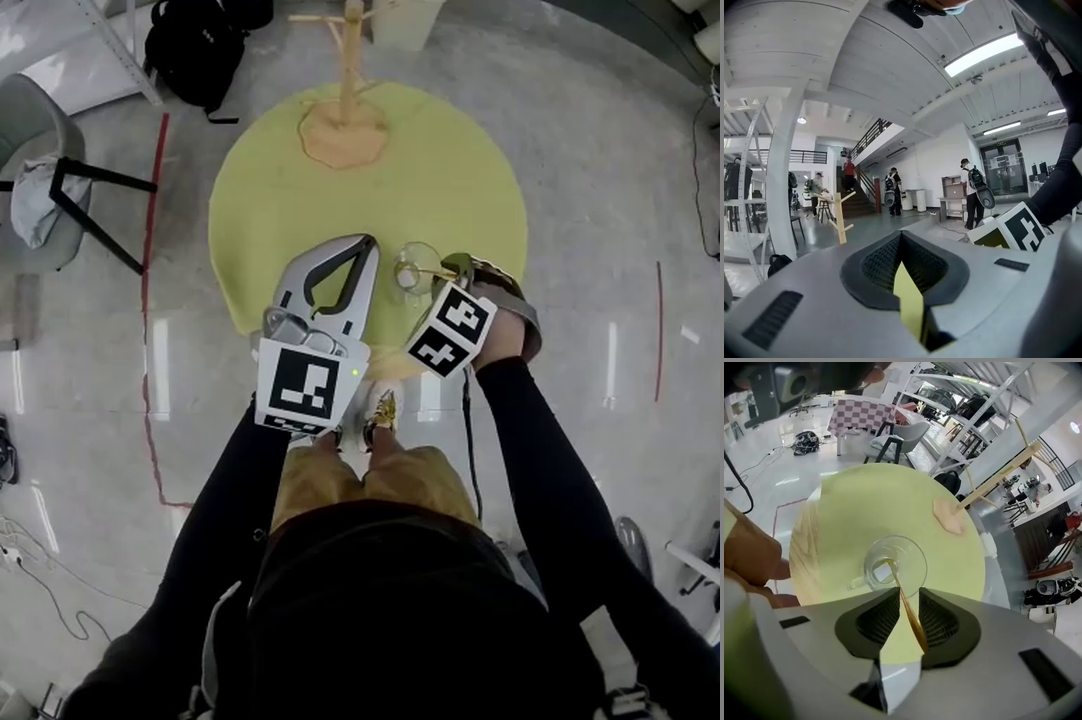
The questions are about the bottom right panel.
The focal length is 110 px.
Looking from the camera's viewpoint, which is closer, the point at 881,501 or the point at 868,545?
the point at 868,545

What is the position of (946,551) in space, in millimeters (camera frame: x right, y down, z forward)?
(128, 31, 298)

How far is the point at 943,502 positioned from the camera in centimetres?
36.4

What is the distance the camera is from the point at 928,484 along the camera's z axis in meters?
0.371

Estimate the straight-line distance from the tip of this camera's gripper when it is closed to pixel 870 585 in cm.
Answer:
12.5

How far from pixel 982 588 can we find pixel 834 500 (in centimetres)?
52.8

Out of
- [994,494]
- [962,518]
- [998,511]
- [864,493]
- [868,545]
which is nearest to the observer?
[868,545]

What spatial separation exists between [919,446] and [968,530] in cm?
218.5

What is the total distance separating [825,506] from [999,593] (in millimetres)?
1926

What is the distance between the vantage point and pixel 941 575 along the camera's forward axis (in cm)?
27.0

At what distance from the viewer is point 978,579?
1.006ft

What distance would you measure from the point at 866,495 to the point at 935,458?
6.922 ft

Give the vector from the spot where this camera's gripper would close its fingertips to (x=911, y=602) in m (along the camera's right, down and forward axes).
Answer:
(0.018, 0.094, 0.118)

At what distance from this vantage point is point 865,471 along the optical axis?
0.290 metres

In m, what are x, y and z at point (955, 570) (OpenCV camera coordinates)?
(0.157, 0.090, 0.288)

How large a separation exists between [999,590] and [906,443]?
2.030 meters

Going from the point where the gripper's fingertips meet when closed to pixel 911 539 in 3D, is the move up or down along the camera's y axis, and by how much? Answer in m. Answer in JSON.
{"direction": "up", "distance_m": 0.055}

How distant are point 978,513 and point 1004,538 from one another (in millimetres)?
905

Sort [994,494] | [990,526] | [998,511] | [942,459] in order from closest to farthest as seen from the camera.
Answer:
[942,459], [990,526], [998,511], [994,494]

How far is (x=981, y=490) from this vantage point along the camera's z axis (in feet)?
0.787

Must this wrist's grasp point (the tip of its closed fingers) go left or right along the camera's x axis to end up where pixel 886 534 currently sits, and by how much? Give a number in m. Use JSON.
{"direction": "left", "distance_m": 0.041}

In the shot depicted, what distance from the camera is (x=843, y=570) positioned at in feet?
0.638

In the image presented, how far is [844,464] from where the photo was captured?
3.740 ft

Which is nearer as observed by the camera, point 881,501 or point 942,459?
point 881,501

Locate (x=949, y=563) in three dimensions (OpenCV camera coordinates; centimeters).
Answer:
(13.5, 6.7, 28.8)

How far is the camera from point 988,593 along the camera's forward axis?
3.289 feet
